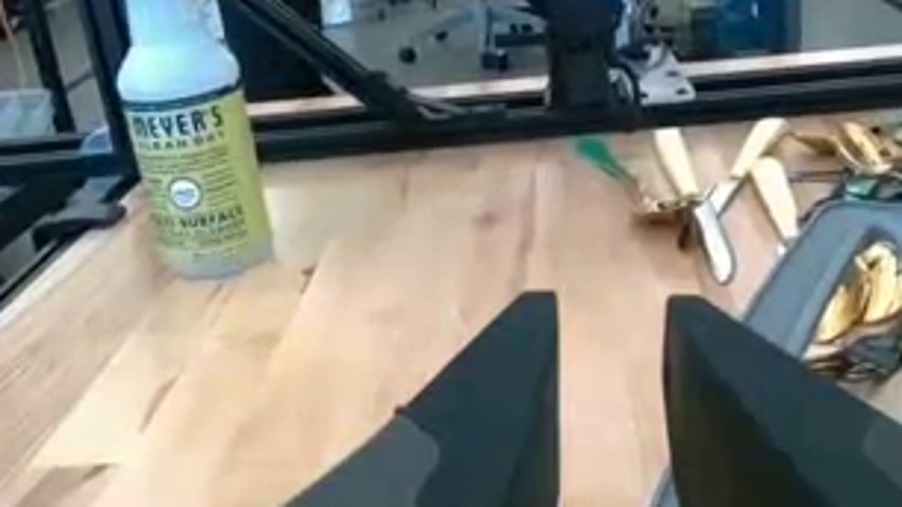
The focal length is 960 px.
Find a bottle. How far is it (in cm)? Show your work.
Location: (193, 131)
Edges: (127, 131), (244, 103)
Size in pixels = sqrt((244 - 127)^2 + (131 - 103)^2) = 120 px
True size ≈ 6.7 cm
Depth = focal length * true size / size in pixels = 960 * 6.7 / 120 = 53.6 cm
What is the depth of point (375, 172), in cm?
70.8
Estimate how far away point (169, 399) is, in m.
0.451
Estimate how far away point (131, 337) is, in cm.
51.2
